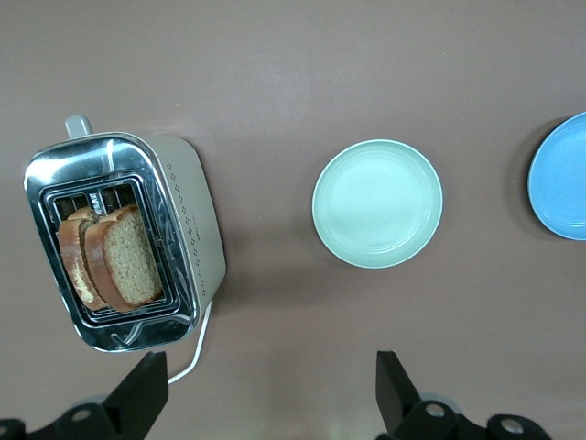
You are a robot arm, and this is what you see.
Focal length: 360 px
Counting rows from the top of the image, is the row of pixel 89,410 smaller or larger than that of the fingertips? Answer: larger
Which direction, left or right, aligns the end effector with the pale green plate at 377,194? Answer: right
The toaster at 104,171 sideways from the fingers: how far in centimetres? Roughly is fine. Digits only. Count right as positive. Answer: -19
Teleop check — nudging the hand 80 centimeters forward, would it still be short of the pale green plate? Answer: no
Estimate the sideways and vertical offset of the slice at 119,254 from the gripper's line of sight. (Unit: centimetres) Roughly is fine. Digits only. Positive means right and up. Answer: (-17, +1)
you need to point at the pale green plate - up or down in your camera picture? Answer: up
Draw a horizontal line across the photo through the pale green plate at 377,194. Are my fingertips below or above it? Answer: below
